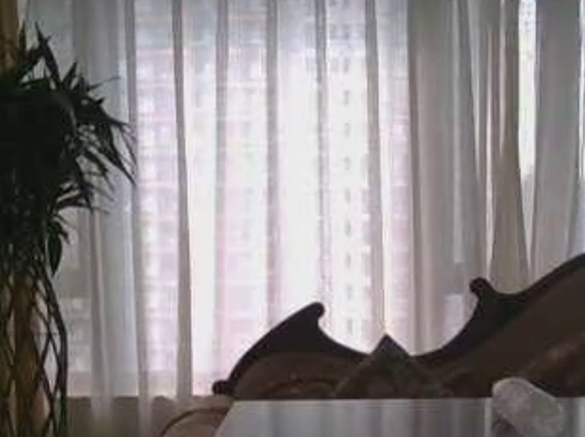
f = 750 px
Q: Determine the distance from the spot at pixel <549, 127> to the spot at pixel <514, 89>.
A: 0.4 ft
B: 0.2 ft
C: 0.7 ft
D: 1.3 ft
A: C
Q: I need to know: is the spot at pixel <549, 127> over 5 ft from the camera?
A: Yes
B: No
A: A
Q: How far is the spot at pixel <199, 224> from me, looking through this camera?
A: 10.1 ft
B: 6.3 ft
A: A
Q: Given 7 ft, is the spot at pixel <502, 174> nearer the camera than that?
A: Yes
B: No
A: B
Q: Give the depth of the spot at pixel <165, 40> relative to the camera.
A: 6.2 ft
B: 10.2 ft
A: B
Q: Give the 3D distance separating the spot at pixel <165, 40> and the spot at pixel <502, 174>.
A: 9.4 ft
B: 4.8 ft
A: B
